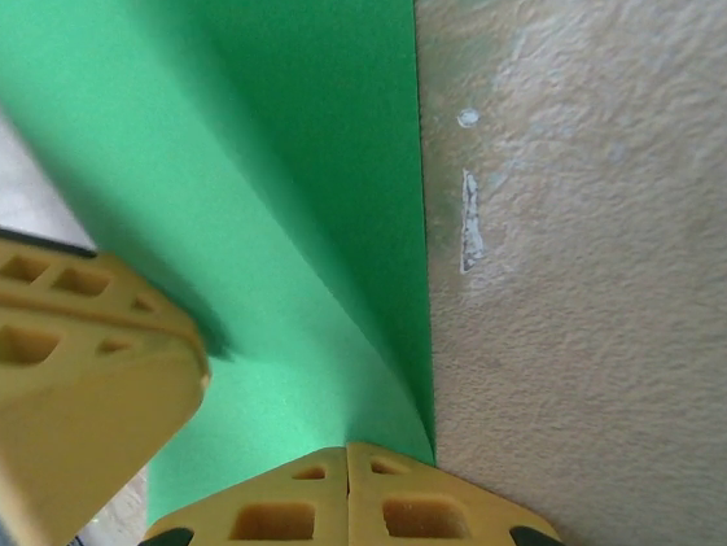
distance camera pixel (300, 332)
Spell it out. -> Nine centimetres.
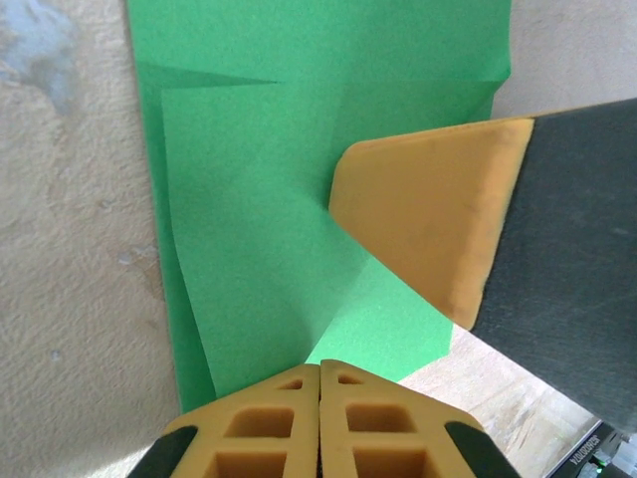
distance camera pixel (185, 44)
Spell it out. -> Six centimetres.
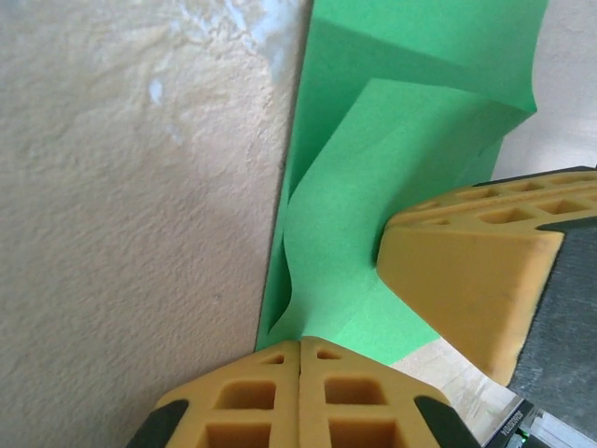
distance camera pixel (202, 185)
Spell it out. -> Six centimetres.
